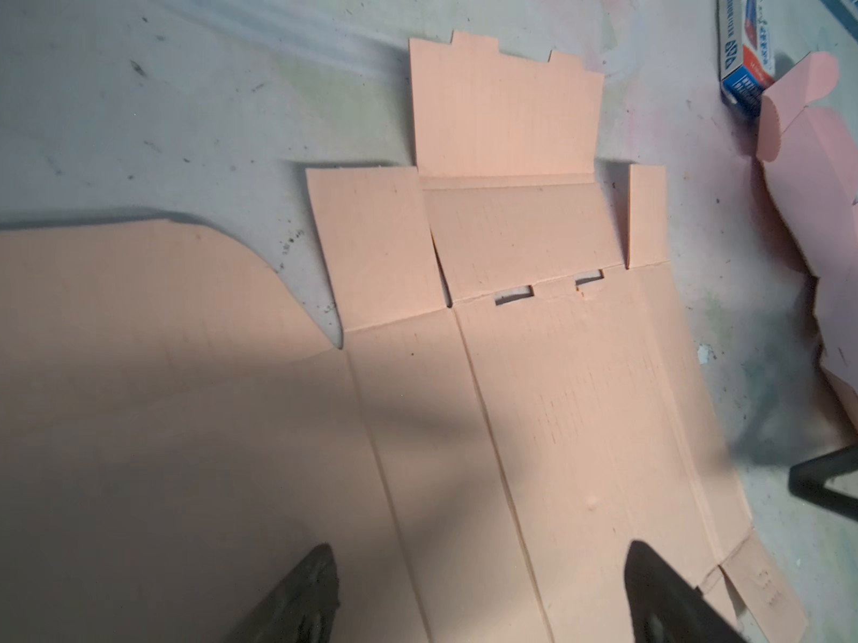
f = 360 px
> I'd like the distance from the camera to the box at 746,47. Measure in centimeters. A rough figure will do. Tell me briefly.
Looks like 26 cm.
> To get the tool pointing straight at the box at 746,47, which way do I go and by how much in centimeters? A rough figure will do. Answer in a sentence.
You'd go 20 cm to the right and 15 cm up.
